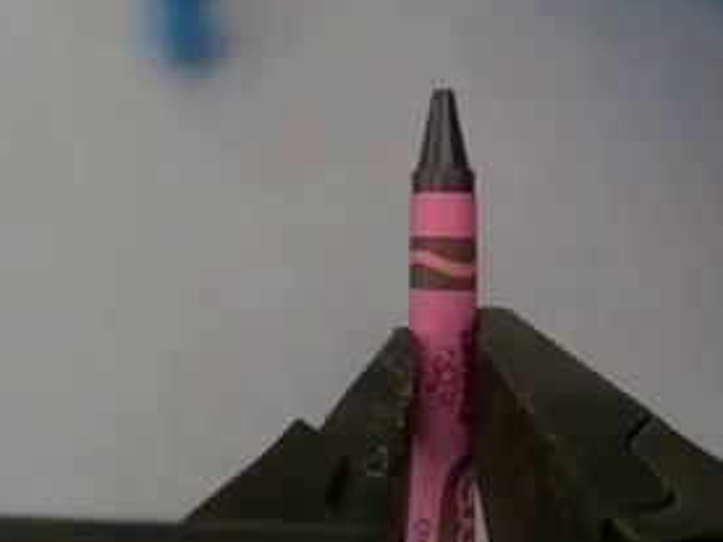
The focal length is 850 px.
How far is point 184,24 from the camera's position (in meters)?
0.16

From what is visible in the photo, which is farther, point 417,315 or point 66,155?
point 66,155

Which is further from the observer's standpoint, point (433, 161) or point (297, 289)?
point (297, 289)

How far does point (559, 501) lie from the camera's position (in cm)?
6.6

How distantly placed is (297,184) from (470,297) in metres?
0.07

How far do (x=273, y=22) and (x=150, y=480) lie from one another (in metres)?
0.09

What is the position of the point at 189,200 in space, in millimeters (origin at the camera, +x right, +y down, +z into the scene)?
(-34, -14, 164)

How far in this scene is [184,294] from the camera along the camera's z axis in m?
0.16

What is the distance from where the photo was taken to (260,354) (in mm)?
161

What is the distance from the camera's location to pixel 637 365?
0.16 m

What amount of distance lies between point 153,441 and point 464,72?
0.09m

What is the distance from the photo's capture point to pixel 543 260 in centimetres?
16.2

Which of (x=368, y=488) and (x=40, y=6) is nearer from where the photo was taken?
(x=368, y=488)

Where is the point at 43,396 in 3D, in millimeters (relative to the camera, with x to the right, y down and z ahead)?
(-61, 24, 161)

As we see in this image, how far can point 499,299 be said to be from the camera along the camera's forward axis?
0.16 meters

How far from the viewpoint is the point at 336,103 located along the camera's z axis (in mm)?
165

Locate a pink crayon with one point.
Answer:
(433, 289)
